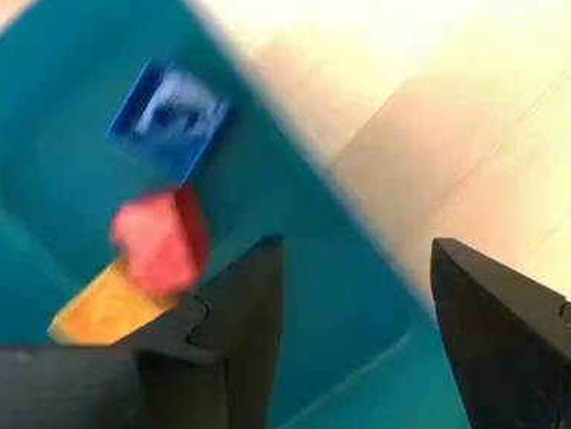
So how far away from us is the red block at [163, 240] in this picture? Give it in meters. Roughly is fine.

Roughly 0.17 meters.

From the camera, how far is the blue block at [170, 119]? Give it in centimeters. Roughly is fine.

Its depth is about 17 centimeters.

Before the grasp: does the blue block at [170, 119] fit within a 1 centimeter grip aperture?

no

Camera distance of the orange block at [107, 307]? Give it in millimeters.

180 millimeters, roughly.

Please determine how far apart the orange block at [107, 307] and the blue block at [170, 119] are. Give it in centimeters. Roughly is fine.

I'd say 7 centimeters.

